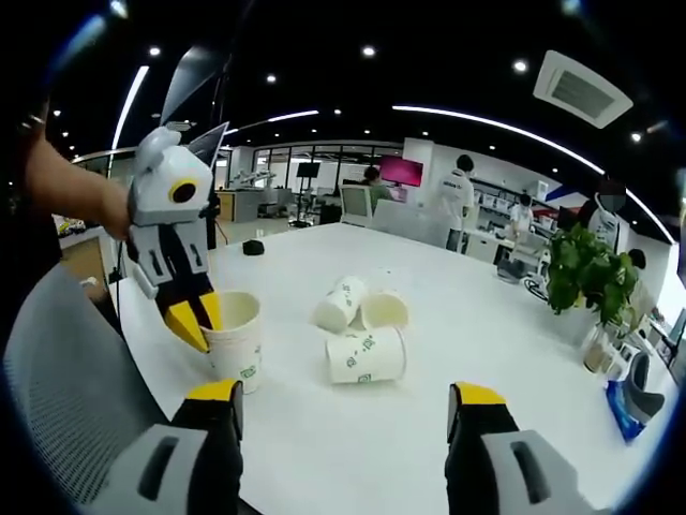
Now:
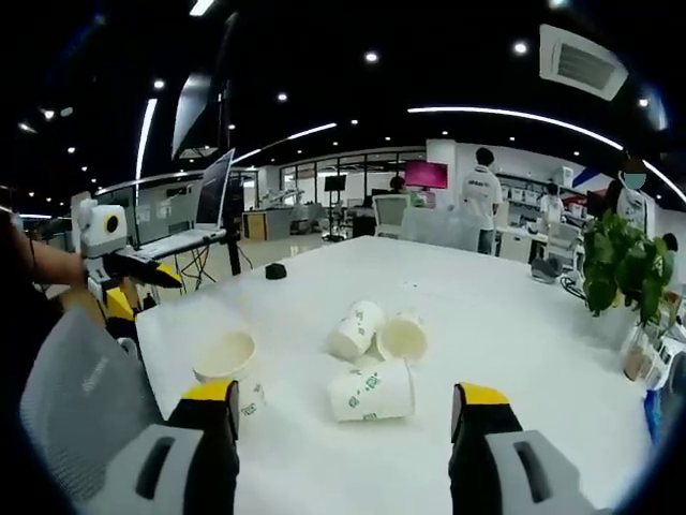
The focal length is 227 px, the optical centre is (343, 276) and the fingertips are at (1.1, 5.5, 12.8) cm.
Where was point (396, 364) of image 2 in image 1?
[387, 329]
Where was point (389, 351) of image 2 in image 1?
[372, 323]
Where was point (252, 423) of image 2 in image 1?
[252, 384]
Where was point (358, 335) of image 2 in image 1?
[346, 306]
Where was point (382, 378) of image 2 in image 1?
[376, 340]
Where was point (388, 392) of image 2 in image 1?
[381, 354]
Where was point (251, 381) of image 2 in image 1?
[252, 343]
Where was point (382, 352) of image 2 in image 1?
[364, 323]
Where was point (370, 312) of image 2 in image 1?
[356, 287]
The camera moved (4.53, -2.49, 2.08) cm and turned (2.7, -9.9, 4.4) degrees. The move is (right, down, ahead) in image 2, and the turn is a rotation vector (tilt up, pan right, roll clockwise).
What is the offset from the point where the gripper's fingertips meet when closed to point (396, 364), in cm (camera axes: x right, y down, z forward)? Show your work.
In image 1: (387, 329)
Lens distortion: small
Without the rotation = (387, 329) rotated by (-2.7, 9.9, -4.4) degrees = (435, 338)
Parallax in x = 435 - 396 = 39 px
Pixels from centre = 435 - 343 = 92 px
Depth = (focal length * move right - pixels from centre * move ahead) / parallax = (227 * 4.53 - 92 * 2.08) / 39 = (1028.31 - 191.36) / 39 = 836.95 / 39 = 21.5 cm
Right of the camera ~ 5.3 cm
Down from the camera ~ 9.0 cm
From the fingertips = (right, down, depth) - fingertips = (5.3, 9.0, 21.5) - (1.1, 5.5, 12.8) = (4.2, 3.5, 8.7) cm
Between the fingers? no
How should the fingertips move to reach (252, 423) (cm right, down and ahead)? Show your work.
In image 1: (252, 384)
Lens distortion: too large to triangulate
Depth by eye ~ 20.9 cm
Right of the camera ~ -10.7 cm
Down from the camera ~ 17.1 cm
From the fingertips = (right, down, depth) - fingertips = (-10.7, 17.1, 20.9) - (1.1, 5.5, 12.8) = (-11.8, 11.6, 8.1) cm
Between the fingers? no
